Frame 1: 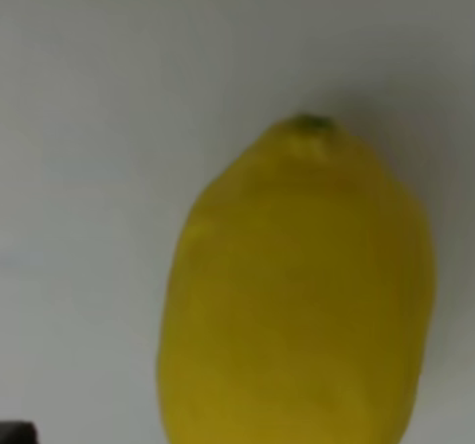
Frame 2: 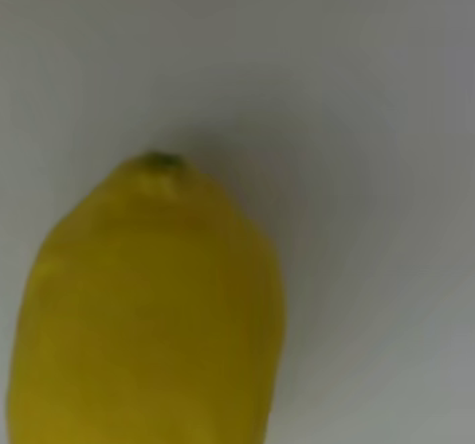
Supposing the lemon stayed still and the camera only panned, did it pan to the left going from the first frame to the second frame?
No.

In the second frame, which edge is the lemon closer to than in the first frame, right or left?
Left.

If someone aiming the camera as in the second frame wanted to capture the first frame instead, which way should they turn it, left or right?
Left.

